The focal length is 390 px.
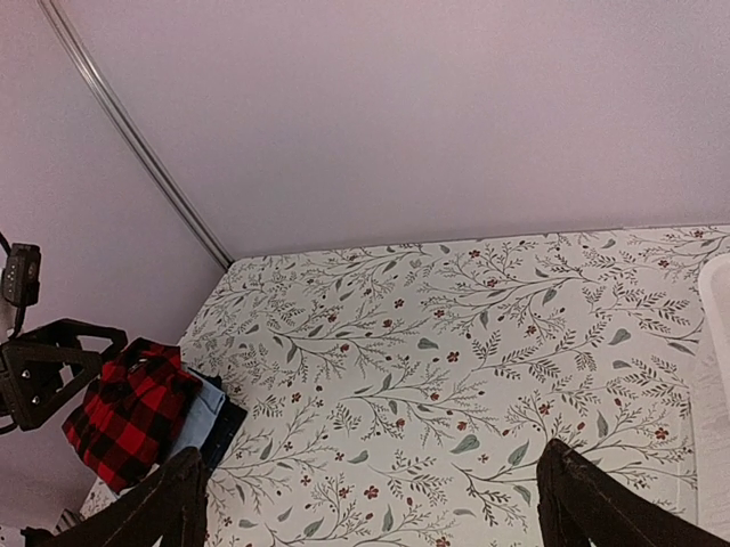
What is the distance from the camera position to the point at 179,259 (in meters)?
0.869

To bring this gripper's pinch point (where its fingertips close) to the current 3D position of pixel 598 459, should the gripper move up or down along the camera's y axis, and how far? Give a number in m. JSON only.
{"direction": "down", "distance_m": 0.140}

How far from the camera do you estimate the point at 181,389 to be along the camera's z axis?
1.600 ft

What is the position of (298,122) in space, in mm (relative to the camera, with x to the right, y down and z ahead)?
(-114, -247, 607)

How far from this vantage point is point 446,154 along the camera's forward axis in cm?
55.9

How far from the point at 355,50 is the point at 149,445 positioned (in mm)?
613

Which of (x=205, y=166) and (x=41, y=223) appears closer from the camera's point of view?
(x=41, y=223)

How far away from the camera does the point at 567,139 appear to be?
1.532ft

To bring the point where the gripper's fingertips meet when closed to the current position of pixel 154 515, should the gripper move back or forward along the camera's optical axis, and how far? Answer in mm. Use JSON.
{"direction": "back", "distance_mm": 29}

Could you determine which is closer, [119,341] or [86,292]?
[119,341]

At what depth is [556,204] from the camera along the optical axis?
0.546 metres

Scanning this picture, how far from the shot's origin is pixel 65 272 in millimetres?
614

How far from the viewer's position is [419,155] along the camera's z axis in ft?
1.894

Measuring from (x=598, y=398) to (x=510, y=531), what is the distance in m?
0.173

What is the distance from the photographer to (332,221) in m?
0.747

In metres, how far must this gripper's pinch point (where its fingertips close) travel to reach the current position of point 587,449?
0.353

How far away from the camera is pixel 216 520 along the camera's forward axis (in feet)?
1.420

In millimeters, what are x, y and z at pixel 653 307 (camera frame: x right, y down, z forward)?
(363, 45, 401)

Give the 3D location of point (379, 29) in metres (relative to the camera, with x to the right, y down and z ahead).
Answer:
(0.016, -0.323, 0.450)

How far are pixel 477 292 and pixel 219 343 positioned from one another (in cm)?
49.4

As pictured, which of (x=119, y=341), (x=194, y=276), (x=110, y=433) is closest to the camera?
(x=119, y=341)

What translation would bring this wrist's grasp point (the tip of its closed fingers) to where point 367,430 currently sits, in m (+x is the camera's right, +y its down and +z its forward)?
(0.000, 0.147, 0.369)

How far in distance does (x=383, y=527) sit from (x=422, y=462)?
8.7 centimetres

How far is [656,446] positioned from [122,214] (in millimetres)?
991

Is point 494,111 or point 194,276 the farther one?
point 194,276

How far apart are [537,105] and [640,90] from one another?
145 millimetres

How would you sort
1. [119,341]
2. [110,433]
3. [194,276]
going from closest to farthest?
[119,341] → [110,433] → [194,276]
